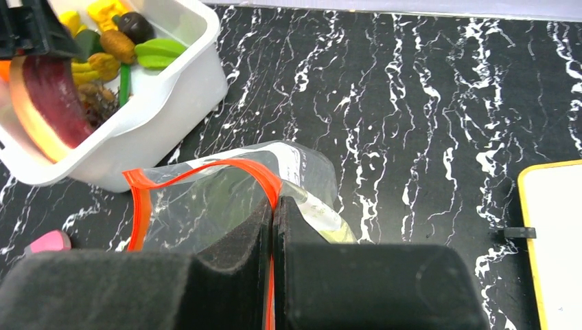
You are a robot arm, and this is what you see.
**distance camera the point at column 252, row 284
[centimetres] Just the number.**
7.9

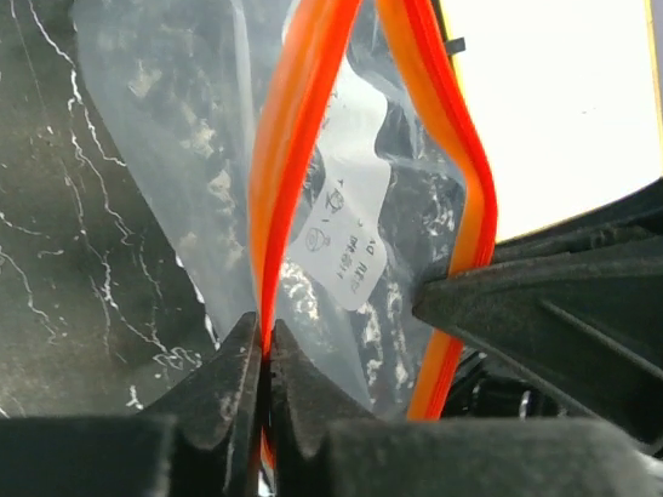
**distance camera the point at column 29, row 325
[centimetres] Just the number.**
26.4

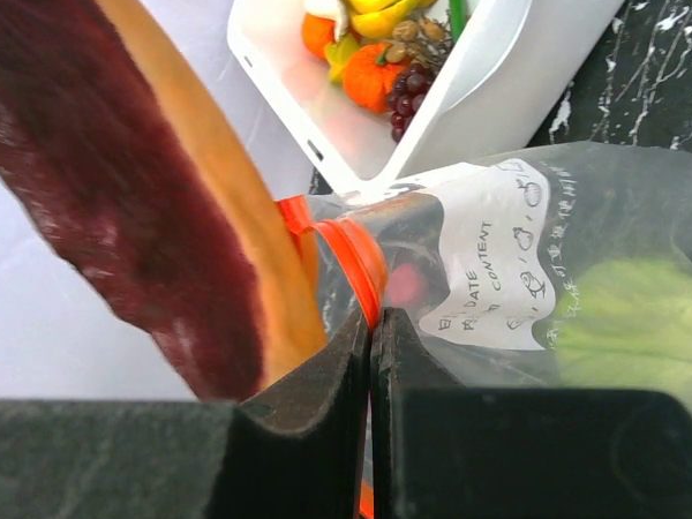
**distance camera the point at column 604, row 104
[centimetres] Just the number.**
37.7

